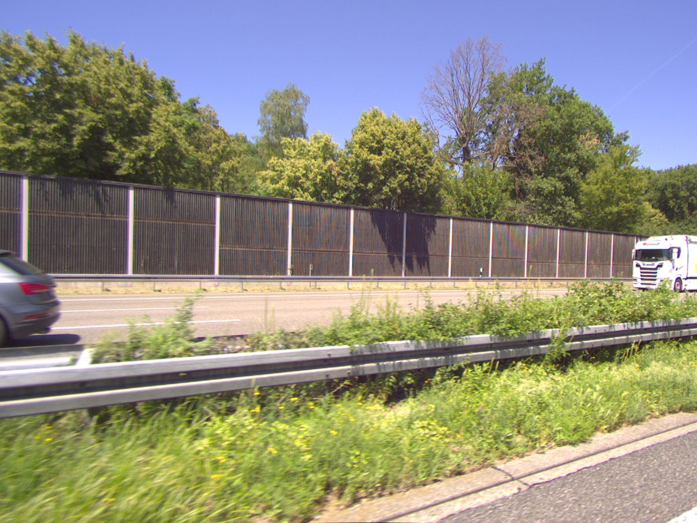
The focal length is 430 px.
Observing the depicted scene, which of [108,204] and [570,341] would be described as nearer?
[570,341]

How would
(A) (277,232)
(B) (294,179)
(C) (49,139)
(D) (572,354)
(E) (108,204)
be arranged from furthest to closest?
(B) (294,179) > (A) (277,232) > (E) (108,204) > (C) (49,139) > (D) (572,354)

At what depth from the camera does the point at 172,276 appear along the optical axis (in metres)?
7.40

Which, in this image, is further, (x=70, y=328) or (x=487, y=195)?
(x=487, y=195)

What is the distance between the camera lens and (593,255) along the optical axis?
38.6 m

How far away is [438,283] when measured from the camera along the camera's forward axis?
93.1 feet

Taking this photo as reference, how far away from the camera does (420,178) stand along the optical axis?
2724cm

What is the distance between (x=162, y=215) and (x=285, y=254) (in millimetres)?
6623

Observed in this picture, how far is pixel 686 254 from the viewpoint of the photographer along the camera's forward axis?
96.8 feet

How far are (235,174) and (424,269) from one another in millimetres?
23211

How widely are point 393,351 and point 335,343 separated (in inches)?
27.4

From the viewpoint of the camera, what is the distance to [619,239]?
133 ft

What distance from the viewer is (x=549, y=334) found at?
5.29 meters

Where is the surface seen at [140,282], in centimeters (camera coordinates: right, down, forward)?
(-336, 33, 715)

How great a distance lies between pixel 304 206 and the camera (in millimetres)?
25365

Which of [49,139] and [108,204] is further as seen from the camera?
[108,204]

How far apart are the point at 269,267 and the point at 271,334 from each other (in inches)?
818

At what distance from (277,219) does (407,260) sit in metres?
9.44

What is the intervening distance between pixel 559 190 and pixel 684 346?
1710 inches

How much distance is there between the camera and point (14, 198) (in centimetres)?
1939

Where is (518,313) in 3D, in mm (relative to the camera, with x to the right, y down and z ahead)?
(2071, 608, 5100)

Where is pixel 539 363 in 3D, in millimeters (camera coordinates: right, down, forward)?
(2428, 1239, 5289)

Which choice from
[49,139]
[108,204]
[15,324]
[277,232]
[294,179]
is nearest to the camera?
[15,324]
